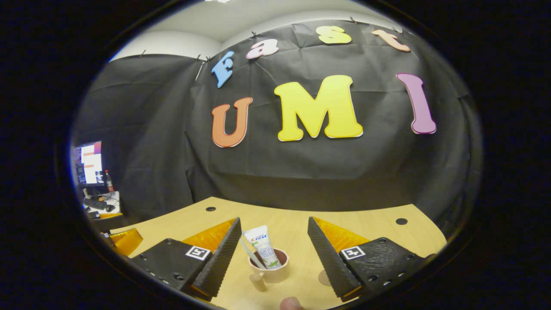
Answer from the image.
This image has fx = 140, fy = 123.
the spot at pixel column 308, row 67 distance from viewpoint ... 52 centimeters
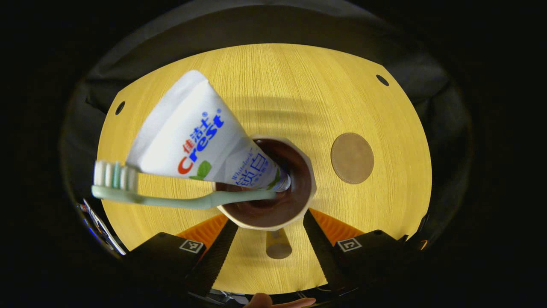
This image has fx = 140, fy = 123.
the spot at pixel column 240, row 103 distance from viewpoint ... 23 centimeters
